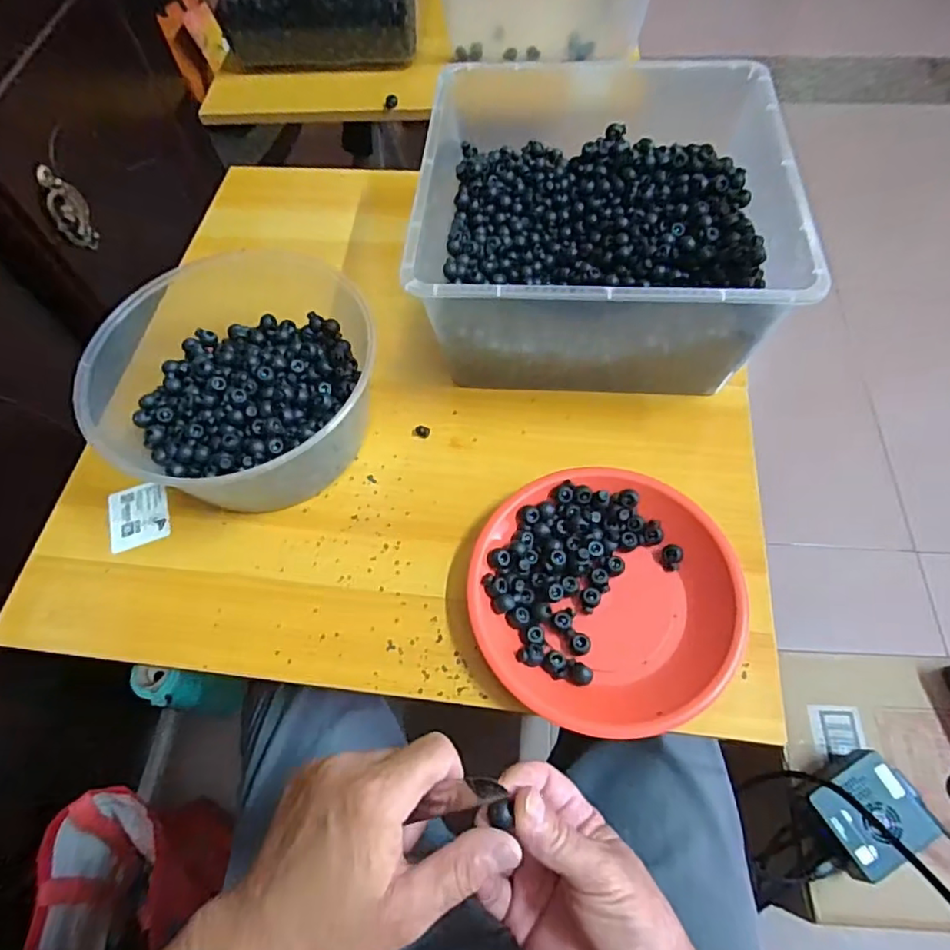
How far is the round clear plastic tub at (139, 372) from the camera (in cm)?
52.1
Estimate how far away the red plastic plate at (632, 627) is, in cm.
44.2
